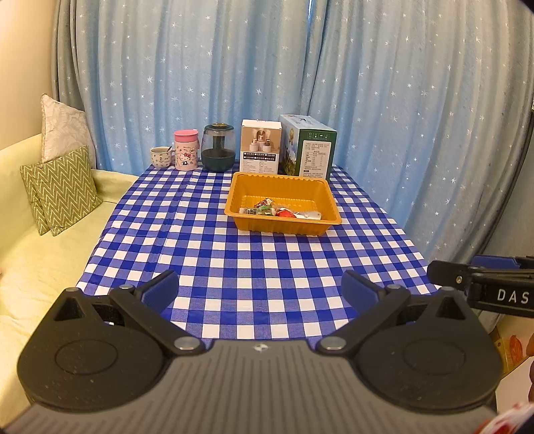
1. What's the camera's distance to the pink Hello Kitty canister?
85.3 cm
2. Which has the lower depth value, the green box at x=309, y=150 or the dark green jar?
the green box
3. Depth-wise, which is further back, the small cup or the orange plastic tray?
the small cup
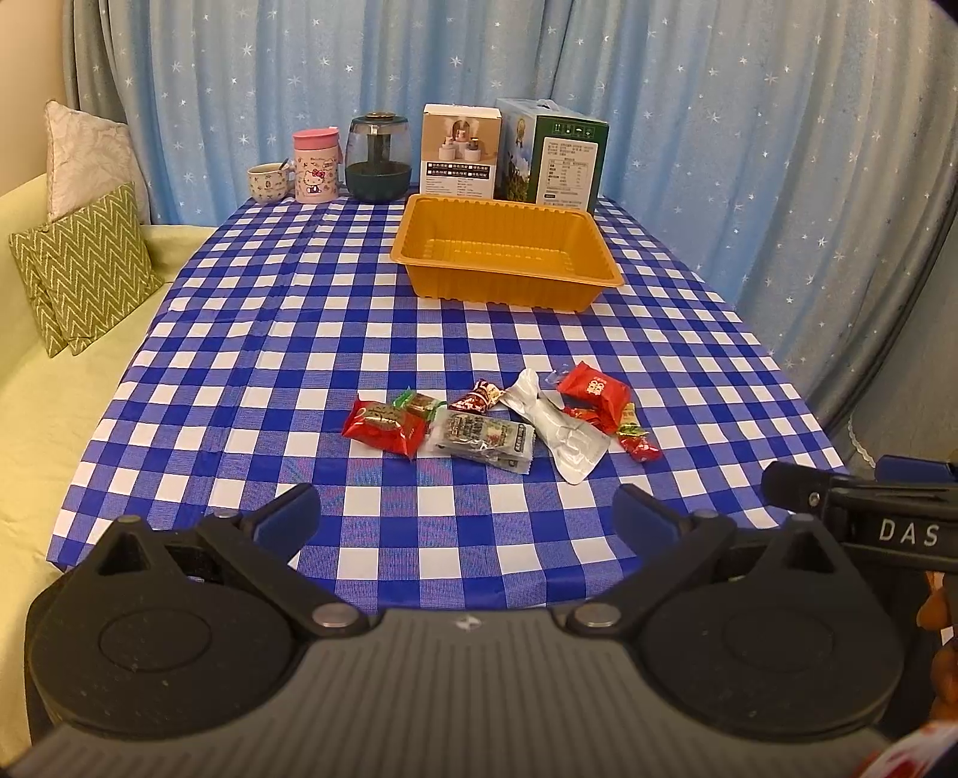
4. What's the camera's distance to the red square packet at x=593, y=389?
39.8 cm
5. Depth-wise, which is further back, the pink mug or the empty orange tray?
the pink mug
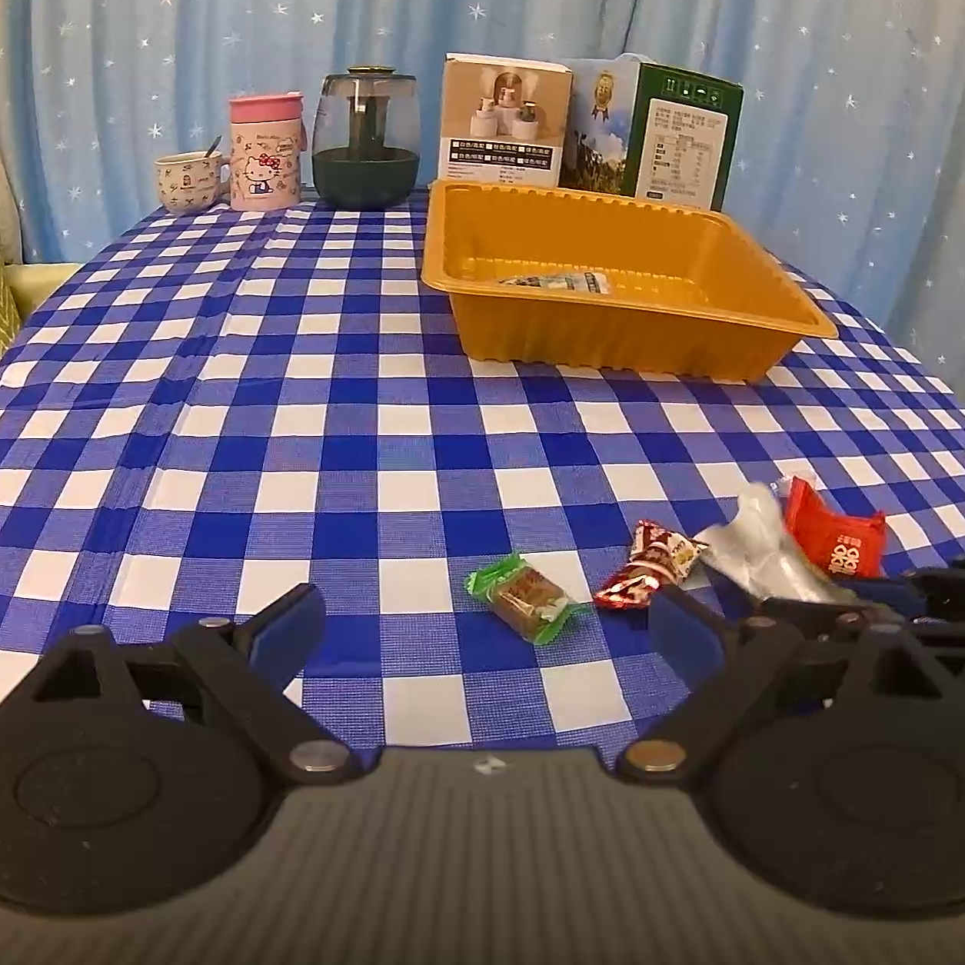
6. What's the camera's distance to the small green candy?
20.7 cm
